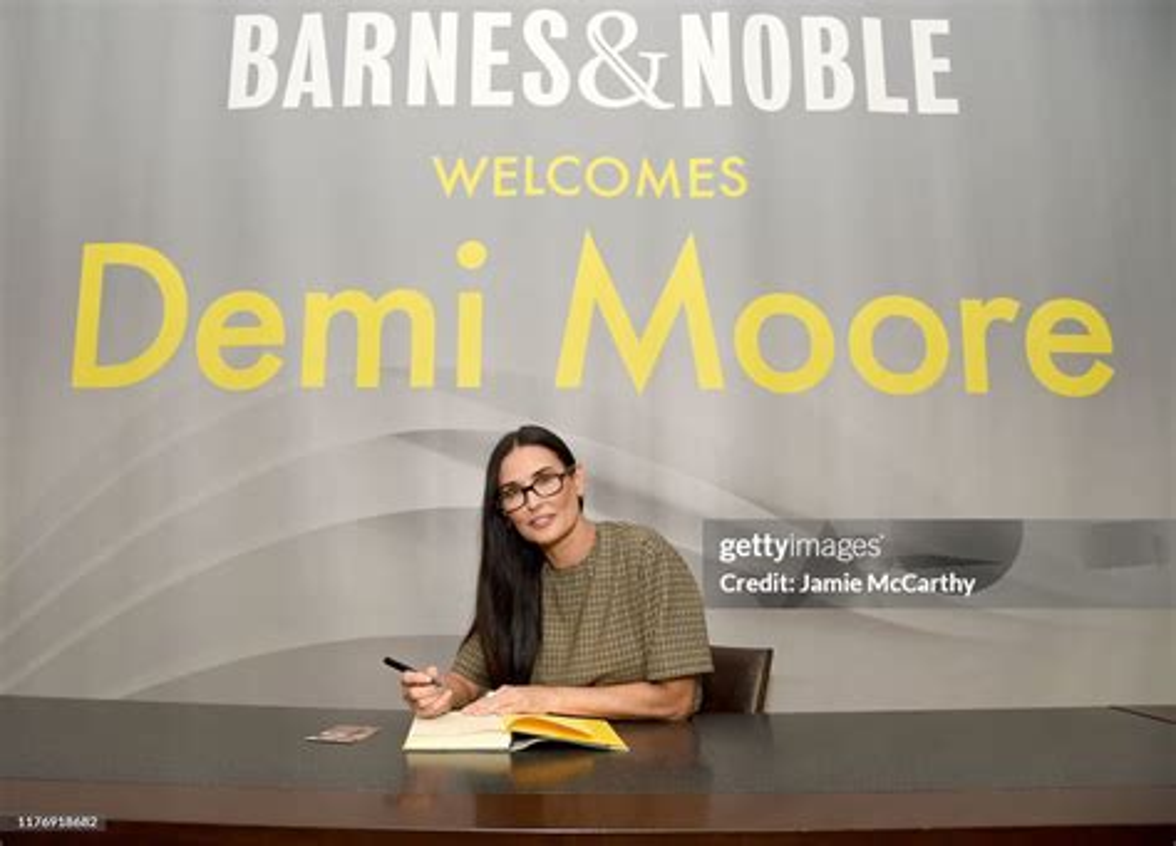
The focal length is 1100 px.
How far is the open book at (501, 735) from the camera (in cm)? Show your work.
Edge pixels: (407, 732), (616, 730)
Physical size ≈ 30.3 cm
Size in the image = √((616 − 407)² + (732 − 730)²) = 209 px
Depth = focal length × physical size / size in the image = 1100 × 30.3 / 209 = 159.5 cm
